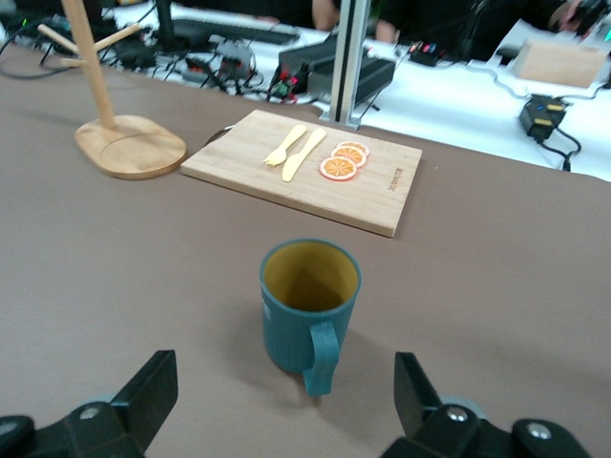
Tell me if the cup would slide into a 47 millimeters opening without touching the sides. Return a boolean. false
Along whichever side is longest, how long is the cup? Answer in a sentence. I'd say 119 millimeters.
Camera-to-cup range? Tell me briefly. Estimated at 339 millimeters.
